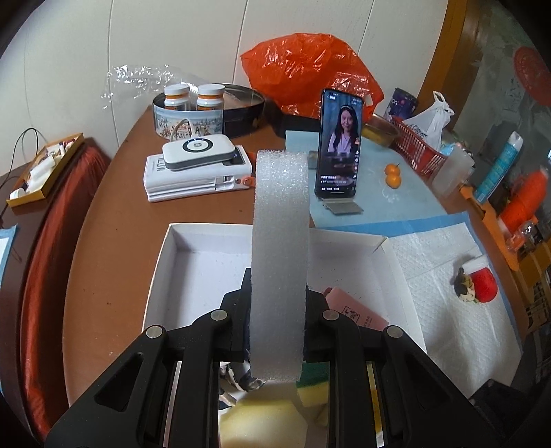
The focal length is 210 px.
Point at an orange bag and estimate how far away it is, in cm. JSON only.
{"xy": [291, 69], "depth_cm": 33.7}
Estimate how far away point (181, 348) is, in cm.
6.1
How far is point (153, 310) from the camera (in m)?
0.146
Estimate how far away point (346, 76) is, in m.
0.371
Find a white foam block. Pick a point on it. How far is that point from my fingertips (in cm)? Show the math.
Where the fingertips would meet: pixel (272, 280), depth ≈ 13.1 cm
White foam block: pixel (282, 204), depth ≈ 7.1 cm
Ahead = object depth − fingertip depth = 7.1 − 13.1 = -6.0 cm
Right of the fingertips ≈ 0.3 cm
Down from the fingertips ≈ -4.2 cm
Total distance = √(ahead² + right² + down²) = √((-6.0)² + 0.3² + (-4.2)²) = 7.3 cm
